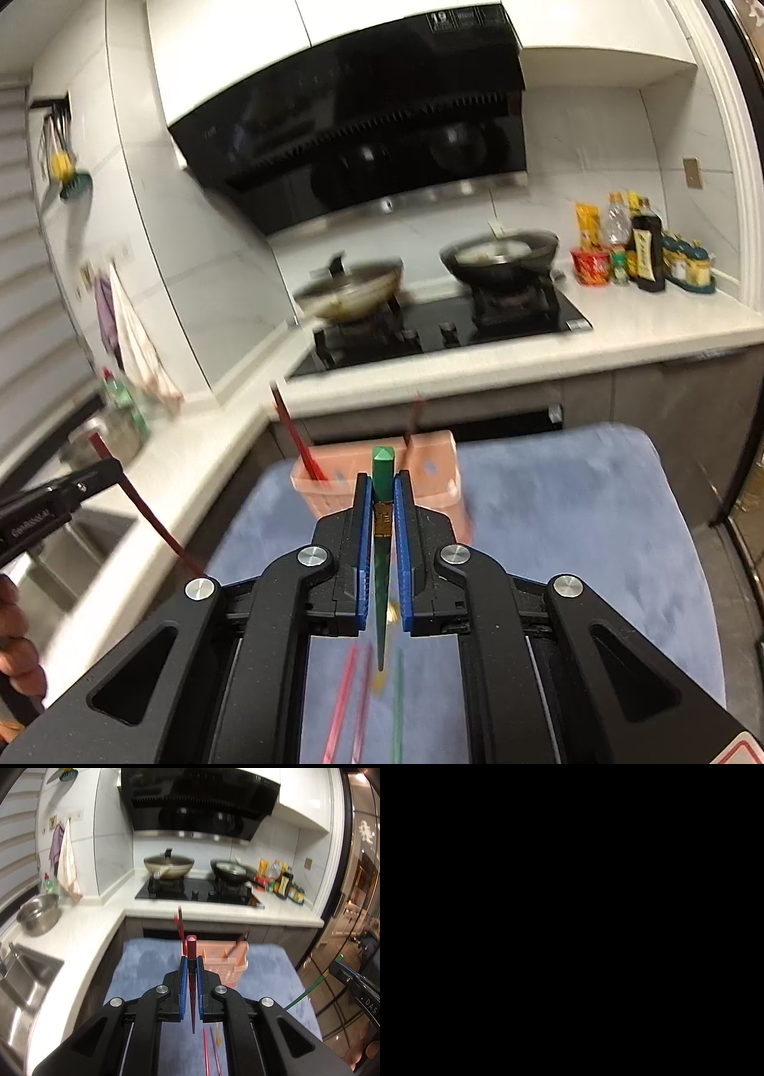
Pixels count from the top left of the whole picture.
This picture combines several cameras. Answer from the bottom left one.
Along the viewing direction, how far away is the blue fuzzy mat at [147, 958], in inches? The depth is 20.5 in.
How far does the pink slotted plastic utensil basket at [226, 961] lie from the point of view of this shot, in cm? The depth is 35.9 cm.
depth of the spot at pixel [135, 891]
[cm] Depth: 86.8 cm.
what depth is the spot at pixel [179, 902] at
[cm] About 78.8 cm from the camera.
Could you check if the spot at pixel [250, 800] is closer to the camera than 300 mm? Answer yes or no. no
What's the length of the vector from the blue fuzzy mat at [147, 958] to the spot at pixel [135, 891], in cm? Just about 50.3 cm.
